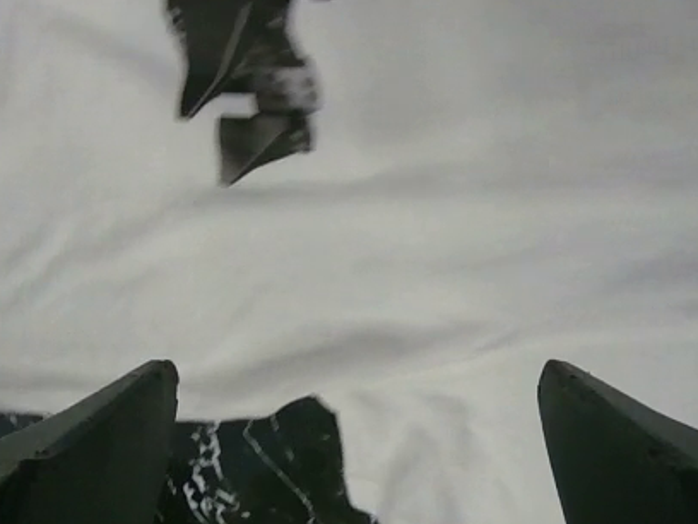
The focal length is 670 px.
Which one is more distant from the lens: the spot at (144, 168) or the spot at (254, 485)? spot at (254, 485)
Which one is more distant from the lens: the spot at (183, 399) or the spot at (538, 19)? spot at (183, 399)
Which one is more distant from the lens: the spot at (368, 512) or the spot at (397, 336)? spot at (368, 512)
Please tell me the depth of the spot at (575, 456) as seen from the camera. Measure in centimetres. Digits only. 12.4
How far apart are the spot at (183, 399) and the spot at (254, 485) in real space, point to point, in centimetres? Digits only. 6.6
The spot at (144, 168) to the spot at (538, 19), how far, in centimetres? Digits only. 18.6
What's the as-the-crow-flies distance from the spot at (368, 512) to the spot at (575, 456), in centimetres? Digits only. 25.0
